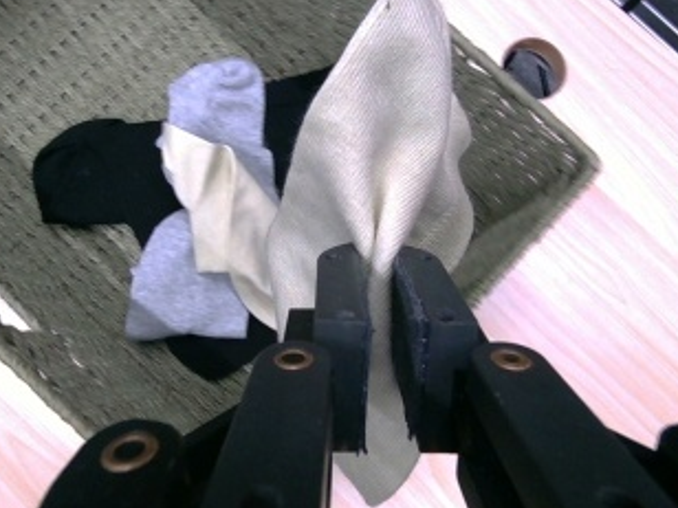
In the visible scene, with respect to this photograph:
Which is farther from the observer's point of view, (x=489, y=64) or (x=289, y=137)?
(x=289, y=137)

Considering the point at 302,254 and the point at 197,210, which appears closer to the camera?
the point at 302,254

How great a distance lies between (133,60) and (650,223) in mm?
400

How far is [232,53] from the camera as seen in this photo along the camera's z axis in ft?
1.144

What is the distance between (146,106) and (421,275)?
313 millimetres

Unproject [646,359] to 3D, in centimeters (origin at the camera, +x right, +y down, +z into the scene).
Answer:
(22.2, 7.6, 34.6)

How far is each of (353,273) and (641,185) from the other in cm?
34.9

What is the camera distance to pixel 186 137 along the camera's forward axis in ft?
0.905

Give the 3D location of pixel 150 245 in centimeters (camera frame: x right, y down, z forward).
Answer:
(-12.2, -0.6, 30.6)

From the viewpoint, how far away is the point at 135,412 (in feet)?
0.855

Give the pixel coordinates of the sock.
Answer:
(373, 157)

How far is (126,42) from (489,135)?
0.877 ft

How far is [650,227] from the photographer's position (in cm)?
35.6

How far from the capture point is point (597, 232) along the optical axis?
35.4 centimetres

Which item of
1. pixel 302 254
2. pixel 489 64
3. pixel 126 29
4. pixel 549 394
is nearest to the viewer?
pixel 549 394

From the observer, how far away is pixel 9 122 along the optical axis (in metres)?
0.337

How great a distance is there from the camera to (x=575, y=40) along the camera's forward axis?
367mm

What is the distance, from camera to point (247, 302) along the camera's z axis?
311mm
